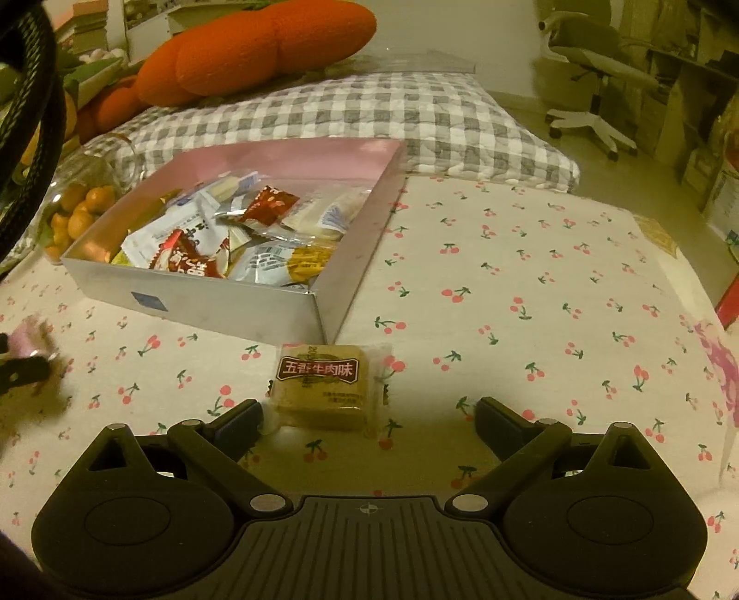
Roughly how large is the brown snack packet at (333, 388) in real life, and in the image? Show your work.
Real size ≈ 5.3 cm
Endpoints: (271, 387), (383, 390)
Apparent size = √((383 − 271)² + (390 − 387)²) = 112 px
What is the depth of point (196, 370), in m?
0.176
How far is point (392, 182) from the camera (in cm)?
25.2
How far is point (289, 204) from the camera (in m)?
0.217
